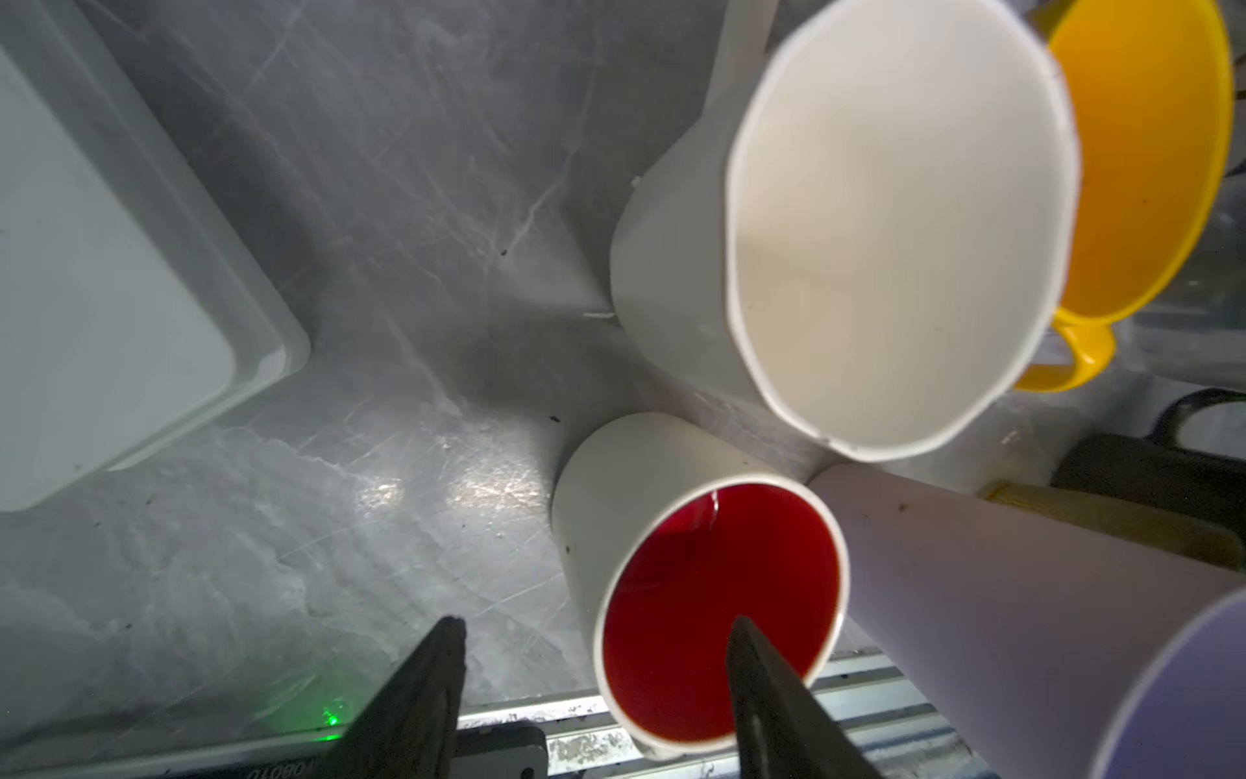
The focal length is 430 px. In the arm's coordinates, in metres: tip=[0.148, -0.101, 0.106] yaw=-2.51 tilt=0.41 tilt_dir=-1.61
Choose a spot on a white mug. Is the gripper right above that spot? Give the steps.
White mug: at (915, 141)
Where the gripper would land: (534, 484)
Error right in the image ≈ 0.083 m
Error up in the image ≈ 0.105 m
Image right, in the arm's axes = (cos(yaw), sin(yaw)) = (cos(-2.51), sin(-2.51)) = (-0.807, -0.590)
Image up, in the arm's axes = (-sin(yaw), cos(yaw)) = (0.590, -0.807)
Move = error right * image right + error up * image up = 0.083 * (-0.807, -0.590) + 0.105 * (0.590, -0.807) = (-0.005, -0.134) m
New position = tip + move = (0.148, -0.101) + (-0.005, -0.134) = (0.143, -0.235) m
Length of the move = sqrt((-0.005)^2 + (-0.134)^2) = 0.134 m
Lined up (within 0.02 m)? 0.134 >= 0.02, so no
